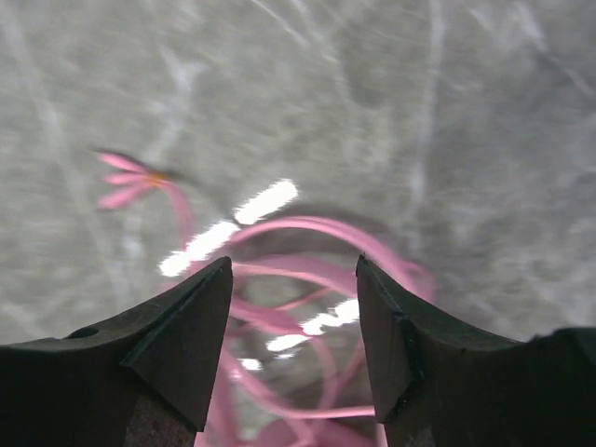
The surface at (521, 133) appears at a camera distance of 22.1 centimeters.
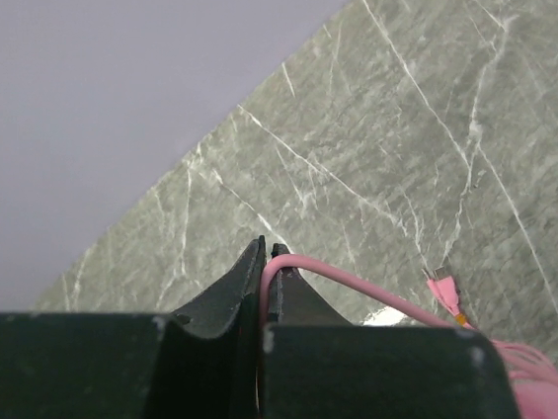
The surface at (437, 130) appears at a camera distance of 46.2 centimeters.
